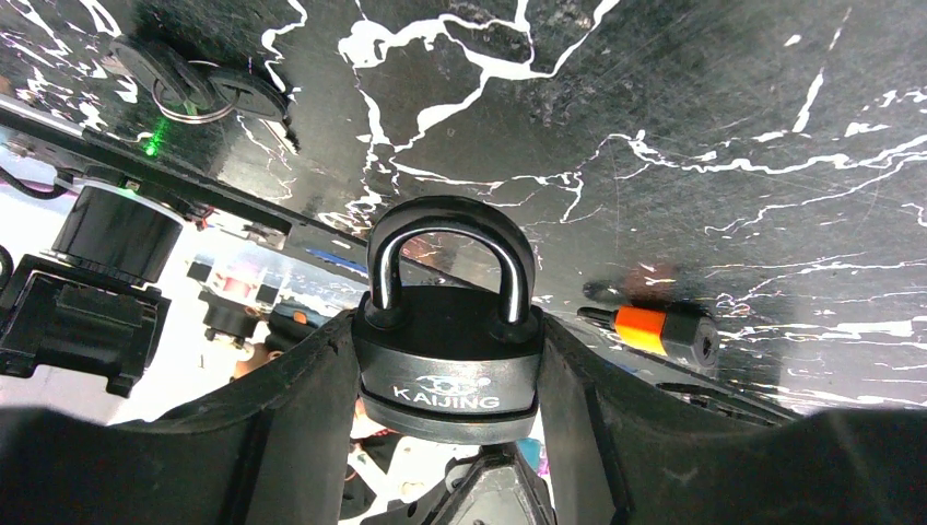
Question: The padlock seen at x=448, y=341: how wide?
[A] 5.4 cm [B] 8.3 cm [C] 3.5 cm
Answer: [A]

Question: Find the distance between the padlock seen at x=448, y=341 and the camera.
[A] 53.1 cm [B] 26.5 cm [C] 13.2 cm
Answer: [C]

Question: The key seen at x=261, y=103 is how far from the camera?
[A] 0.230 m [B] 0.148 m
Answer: [B]

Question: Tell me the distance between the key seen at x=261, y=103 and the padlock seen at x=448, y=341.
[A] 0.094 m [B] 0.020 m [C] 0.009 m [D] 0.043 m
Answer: [A]

